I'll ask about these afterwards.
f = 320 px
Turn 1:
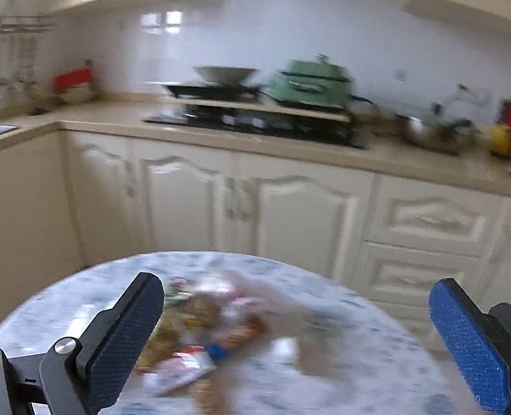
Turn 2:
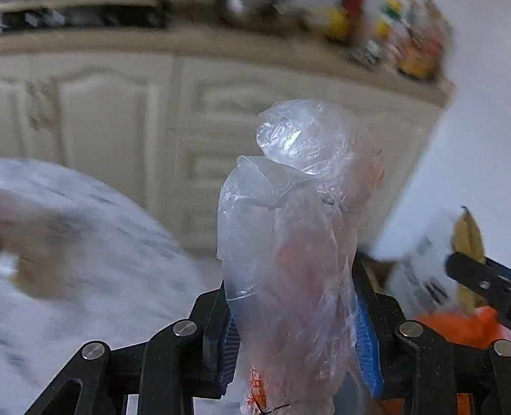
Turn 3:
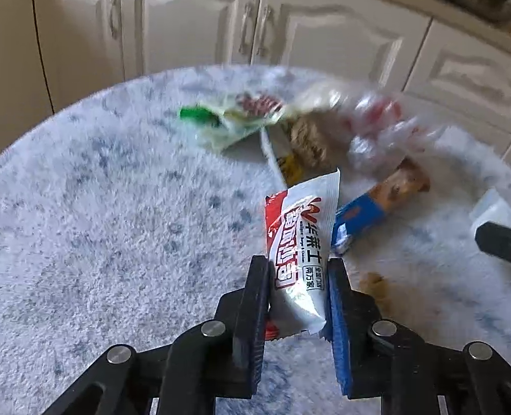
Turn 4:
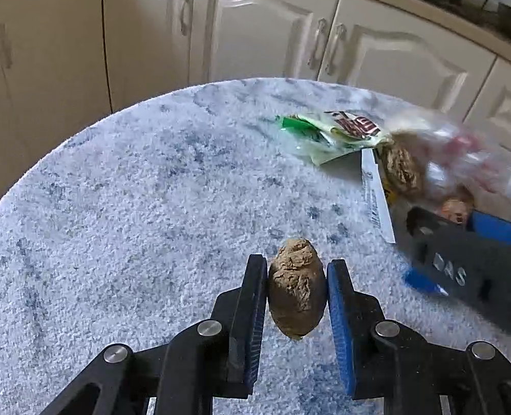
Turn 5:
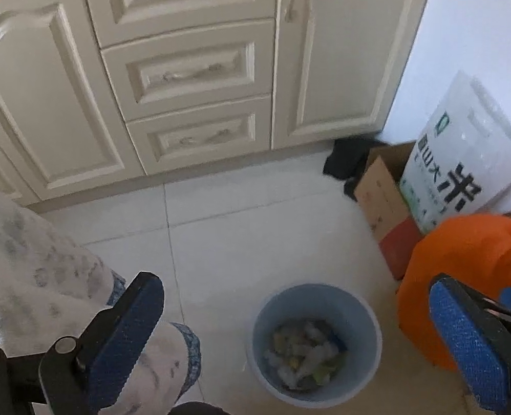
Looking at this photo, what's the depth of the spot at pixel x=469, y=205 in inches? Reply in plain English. I'd say 21.0 inches.
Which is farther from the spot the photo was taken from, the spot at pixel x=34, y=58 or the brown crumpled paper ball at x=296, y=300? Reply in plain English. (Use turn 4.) The spot at pixel x=34, y=58, by depth.
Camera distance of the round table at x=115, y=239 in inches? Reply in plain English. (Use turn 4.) The round table at x=115, y=239 sits about 7.3 inches away.
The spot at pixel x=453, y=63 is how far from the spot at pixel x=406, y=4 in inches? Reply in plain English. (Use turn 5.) approx 6.7 inches
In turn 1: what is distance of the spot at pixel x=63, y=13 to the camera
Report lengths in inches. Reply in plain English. Its depth is about 54.7 inches.
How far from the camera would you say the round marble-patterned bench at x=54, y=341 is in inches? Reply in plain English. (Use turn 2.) It's roughly 7.8 inches from the lens.
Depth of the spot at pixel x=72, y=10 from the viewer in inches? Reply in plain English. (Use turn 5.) About 16.8 inches.
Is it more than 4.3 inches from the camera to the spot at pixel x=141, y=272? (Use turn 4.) Yes
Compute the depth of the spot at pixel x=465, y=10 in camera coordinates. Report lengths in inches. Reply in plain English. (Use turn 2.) Estimated at 28.5 inches.
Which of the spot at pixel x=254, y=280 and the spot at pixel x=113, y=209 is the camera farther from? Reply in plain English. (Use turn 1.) The spot at pixel x=113, y=209 is more distant.
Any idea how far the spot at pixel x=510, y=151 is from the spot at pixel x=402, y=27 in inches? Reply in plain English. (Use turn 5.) They're about 14.8 inches apart.
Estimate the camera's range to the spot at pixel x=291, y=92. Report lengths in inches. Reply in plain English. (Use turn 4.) I'd estimate 12.7 inches.
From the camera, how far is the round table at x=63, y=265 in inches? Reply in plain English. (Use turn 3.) 6.6 inches or so.
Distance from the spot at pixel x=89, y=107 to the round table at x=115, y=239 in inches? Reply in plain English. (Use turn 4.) About 44.5 inches.
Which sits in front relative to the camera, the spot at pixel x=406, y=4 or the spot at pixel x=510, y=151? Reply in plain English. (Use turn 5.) The spot at pixel x=510, y=151 is in front.
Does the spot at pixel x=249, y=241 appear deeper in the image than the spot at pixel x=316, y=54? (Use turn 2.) No
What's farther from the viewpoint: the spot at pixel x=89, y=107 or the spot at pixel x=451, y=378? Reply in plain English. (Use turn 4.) The spot at pixel x=89, y=107 sits farther back.
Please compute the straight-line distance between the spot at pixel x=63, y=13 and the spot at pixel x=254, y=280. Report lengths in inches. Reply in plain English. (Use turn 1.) Approximately 74.2 inches.
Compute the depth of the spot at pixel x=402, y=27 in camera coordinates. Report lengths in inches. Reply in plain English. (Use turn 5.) 23.5 inches or so.
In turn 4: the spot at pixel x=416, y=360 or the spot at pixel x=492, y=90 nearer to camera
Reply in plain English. The spot at pixel x=416, y=360 is in front.
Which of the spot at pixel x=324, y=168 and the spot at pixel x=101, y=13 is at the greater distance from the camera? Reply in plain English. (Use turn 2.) The spot at pixel x=101, y=13, it's more distant.
